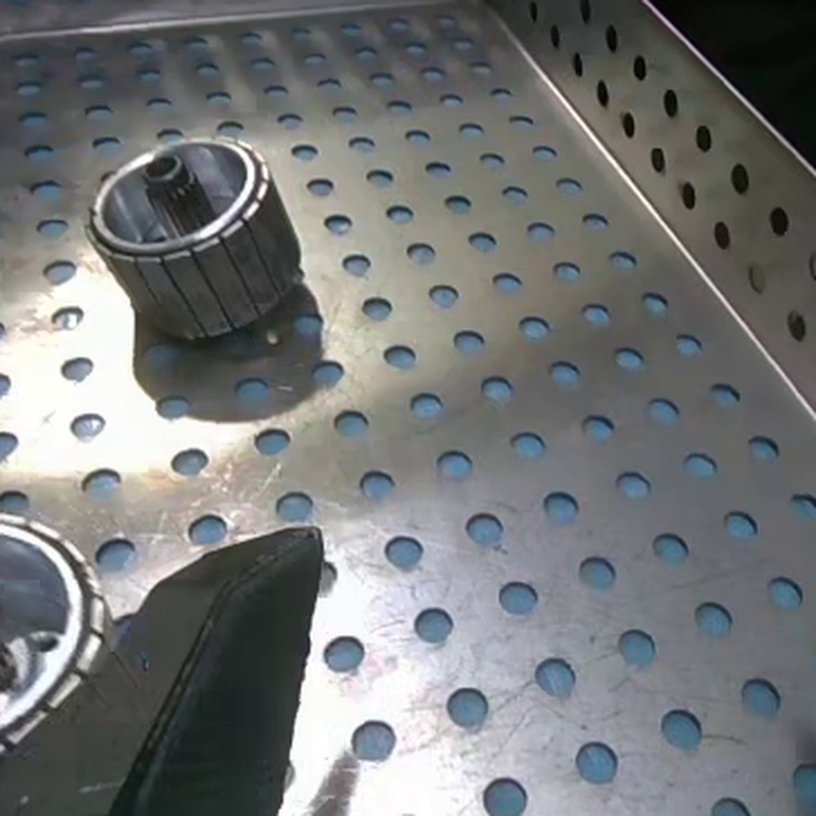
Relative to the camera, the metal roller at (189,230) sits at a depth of 191 mm.
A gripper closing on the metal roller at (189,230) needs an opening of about 37 mm.
